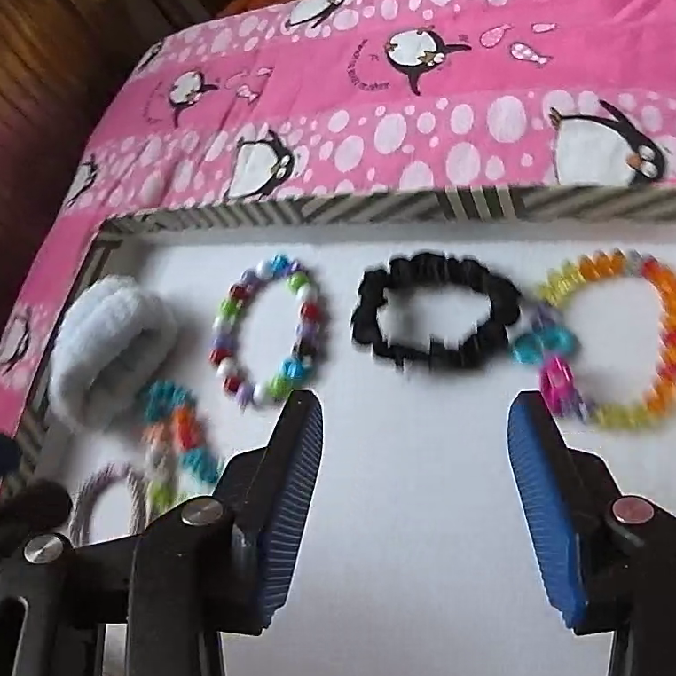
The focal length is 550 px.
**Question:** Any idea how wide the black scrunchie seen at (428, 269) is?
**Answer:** ~6.6 cm

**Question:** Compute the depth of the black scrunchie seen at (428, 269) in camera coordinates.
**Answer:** ~22.4 cm

